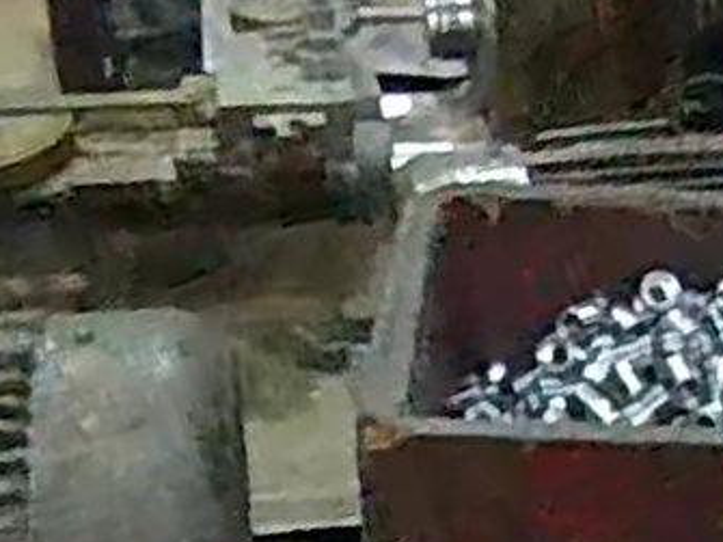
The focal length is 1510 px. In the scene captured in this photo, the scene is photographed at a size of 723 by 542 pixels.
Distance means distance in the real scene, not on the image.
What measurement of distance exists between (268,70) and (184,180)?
130 mm

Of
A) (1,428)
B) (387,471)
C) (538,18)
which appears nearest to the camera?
(387,471)

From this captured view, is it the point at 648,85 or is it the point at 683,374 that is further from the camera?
the point at 648,85

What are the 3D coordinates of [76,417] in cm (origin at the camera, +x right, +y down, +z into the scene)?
(-12.9, 6.7, 71.9)

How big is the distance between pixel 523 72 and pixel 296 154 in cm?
25.1

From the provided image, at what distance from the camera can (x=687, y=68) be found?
1356mm

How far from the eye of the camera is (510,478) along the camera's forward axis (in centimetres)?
61.9

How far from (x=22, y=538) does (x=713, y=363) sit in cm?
32.9

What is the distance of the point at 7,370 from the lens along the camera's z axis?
0.737 m

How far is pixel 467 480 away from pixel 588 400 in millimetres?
152

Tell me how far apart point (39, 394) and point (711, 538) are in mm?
318

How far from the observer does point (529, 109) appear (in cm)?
137.5

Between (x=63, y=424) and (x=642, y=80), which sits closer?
(x=63, y=424)

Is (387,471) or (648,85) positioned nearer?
(387,471)

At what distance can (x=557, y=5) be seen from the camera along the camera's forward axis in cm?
135.5

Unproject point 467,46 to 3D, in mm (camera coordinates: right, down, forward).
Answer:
(98, -206, 1382)

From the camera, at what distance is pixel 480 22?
1.359 metres

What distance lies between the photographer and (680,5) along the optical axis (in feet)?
4.431

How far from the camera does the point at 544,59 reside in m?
1.375

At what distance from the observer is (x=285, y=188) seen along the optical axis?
1260 millimetres

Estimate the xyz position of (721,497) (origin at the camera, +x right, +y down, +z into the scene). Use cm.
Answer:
(14.6, 9.2, 60.0)

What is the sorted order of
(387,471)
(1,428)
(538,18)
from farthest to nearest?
(538,18) → (1,428) → (387,471)

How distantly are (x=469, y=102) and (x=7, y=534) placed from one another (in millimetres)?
834
